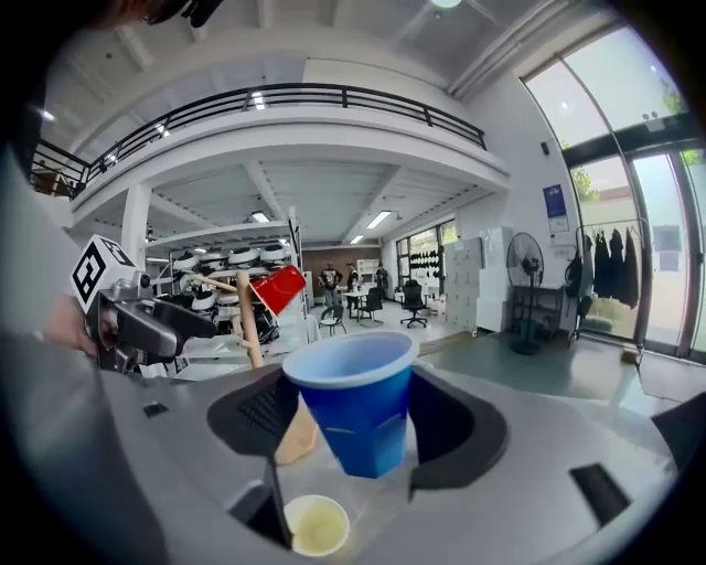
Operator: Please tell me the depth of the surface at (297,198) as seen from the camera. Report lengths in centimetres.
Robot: 294.9 cm
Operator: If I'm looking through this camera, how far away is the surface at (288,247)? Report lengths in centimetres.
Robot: 161.3 cm
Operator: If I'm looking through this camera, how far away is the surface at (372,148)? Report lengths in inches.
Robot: 57.7 in
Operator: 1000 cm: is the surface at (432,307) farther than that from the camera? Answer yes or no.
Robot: No
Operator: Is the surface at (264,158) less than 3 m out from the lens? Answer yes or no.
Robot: Yes
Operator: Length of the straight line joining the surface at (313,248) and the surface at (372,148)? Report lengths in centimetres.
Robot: 383.1 cm
